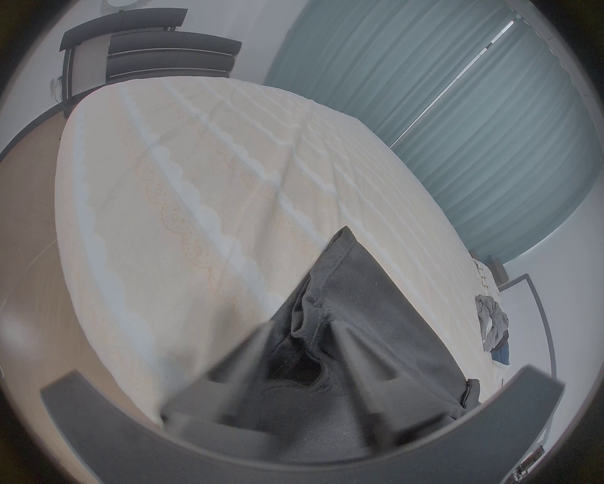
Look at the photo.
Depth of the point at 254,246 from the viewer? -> About 4.4 inches.
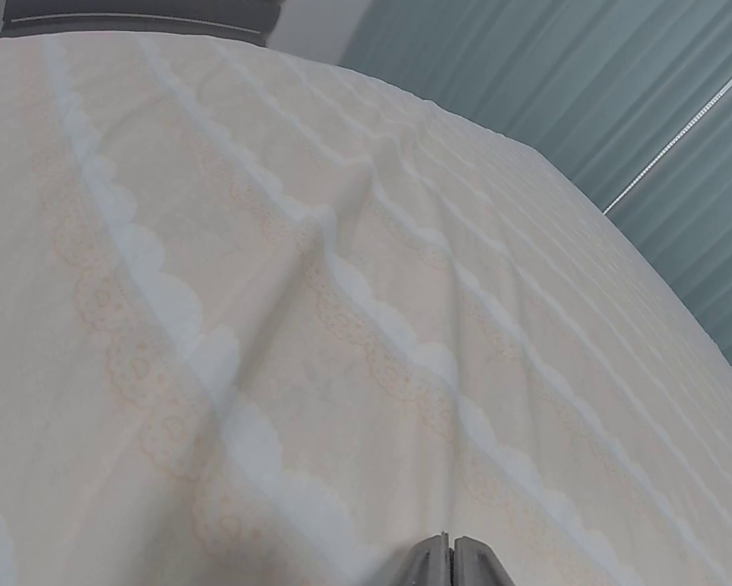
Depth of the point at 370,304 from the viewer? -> About 5.9 inches.
